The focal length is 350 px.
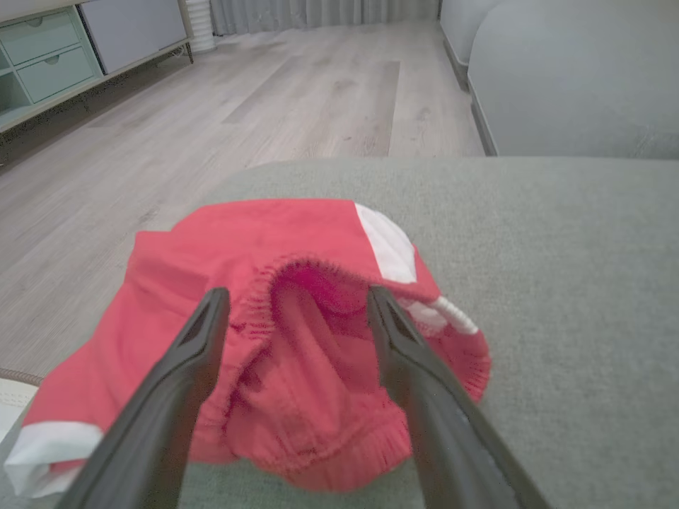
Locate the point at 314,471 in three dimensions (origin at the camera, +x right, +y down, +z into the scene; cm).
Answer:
(-0.7, 6.5, 10.0)

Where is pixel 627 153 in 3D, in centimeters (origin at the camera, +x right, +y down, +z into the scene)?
(35.2, -12.5, 46.2)

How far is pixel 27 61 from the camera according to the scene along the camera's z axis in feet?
4.163

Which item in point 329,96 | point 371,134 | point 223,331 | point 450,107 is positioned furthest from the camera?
point 329,96

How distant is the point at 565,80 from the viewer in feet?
2.048

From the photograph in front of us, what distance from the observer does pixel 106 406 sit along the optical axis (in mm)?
122

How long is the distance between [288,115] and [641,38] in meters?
1.138

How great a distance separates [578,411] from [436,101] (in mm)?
1567

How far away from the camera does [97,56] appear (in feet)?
5.255

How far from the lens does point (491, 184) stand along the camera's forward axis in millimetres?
281

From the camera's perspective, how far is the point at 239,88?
1852 mm

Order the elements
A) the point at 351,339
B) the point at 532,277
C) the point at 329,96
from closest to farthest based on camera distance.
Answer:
the point at 351,339 < the point at 532,277 < the point at 329,96

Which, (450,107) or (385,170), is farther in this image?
(450,107)

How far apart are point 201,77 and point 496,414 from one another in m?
2.460

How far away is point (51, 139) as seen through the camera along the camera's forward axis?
146.9cm

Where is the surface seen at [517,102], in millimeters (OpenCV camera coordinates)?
(376, -323, 792)

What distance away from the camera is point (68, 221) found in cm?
95.8

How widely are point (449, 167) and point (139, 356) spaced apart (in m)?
0.274

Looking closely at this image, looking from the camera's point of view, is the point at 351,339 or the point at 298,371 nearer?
the point at 298,371

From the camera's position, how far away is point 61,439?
0.118 meters

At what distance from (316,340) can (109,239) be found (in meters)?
0.989

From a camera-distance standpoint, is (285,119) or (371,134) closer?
(371,134)

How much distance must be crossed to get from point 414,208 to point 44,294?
3.004ft
